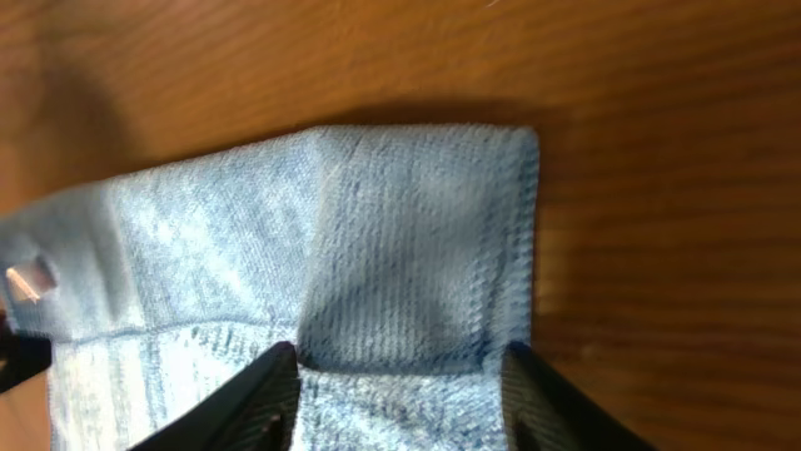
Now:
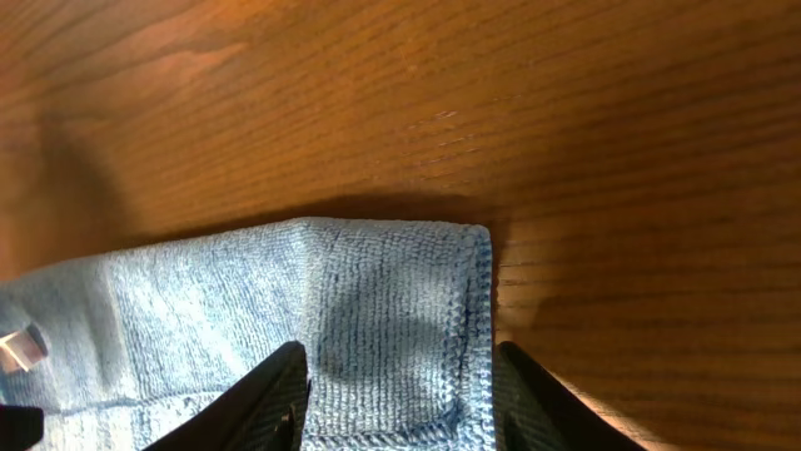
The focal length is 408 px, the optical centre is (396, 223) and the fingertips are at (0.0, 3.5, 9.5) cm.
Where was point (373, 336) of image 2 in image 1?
[397, 254]
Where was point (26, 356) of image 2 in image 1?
[37, 285]
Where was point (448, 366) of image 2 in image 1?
[479, 292]
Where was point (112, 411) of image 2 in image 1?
[121, 340]
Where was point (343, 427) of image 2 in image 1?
[360, 352]
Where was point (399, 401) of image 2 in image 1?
[423, 327]
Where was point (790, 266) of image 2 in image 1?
out of view
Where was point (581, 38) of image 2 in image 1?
out of view
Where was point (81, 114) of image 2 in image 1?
[79, 30]
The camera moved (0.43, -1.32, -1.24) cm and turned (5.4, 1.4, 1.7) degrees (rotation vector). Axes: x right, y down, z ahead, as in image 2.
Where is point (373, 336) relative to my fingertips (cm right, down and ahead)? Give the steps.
Match in image 1: (397, 254)
Lens distortion: small
With the camera's turn undone = (397, 254) rotated by (-5.4, -1.4, -1.7) degrees = (388, 293)
Disparity in y = 293 - 336 = -43 px
Pixels from centre = 293 - 223 = 70 px
Depth = (focal length * move down - pixels from centre * move ahead) / disparity = (408 * (-1.32) - 70 * (-1.24)) / (-43) = (-538.56 - (-86.8)) / (-43) = -451.76 / (-43) = 10.5 cm
Right of the camera = (x - centre x) * depth / focal length = (373 - 396) * 10.5 / 408 = -0.6 cm
Down from the camera = (y - centre y) * depth / focal length = (336 - 223) * 10.5 / 408 = 2.9 cm
From the fingertips = (right, down, depth) - fingertips = (-0.6, 2.9, 10.5) - (0.0, 3.5, 9.5) = (-0.6, -0.6, 1.0) cm
Is that point where the fingertips would close? maybe
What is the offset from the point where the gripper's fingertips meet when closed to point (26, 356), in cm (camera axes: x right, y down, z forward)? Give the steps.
Match in image 1: (37, 285)
Lens distortion: small
With the camera's turn undone = (37, 285) rotated by (-5.4, -1.4, -1.7) degrees = (14, 338)
Disparity in y = 338 - 356 = -18 px
Pixels from centre = 338 - 223 = 115 px
Depth = (focal length * move down - pixels from centre * move ahead) / disparity = (408 * (-1.32) - 115 * (-1.24)) / (-18) = (-538.56 - (-142.6)) / (-18) = -395.96 / (-18) = 22.0 cm
Right of the camera ≈ -20.2 cm
Down from the camera ≈ 7.3 cm
From the fingertips = (right, down, depth) - fingertips = (-20.2, 7.3, 22.0) - (0.0, 3.5, 9.5) = (-20.2, 3.8, 12.5) cm
Is that point where the fingertips would close? no
